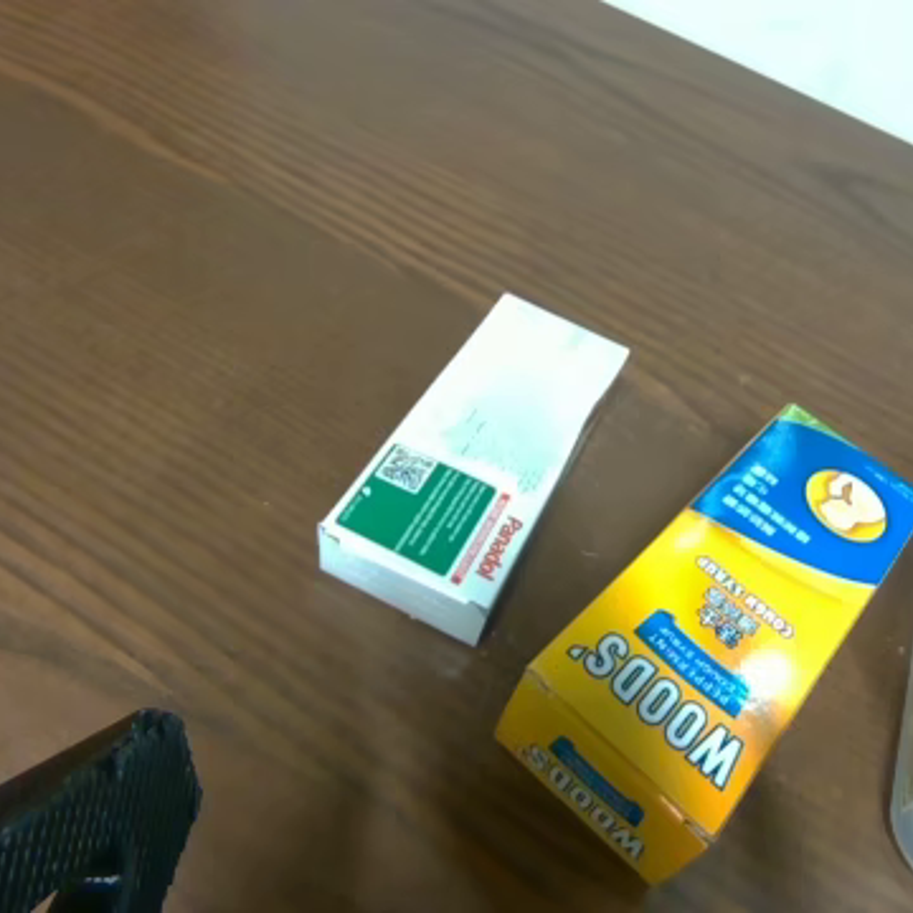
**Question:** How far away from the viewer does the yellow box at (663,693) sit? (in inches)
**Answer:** Around 7.8 in.

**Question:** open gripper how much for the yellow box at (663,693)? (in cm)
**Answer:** Around 5.3 cm, I'd say.

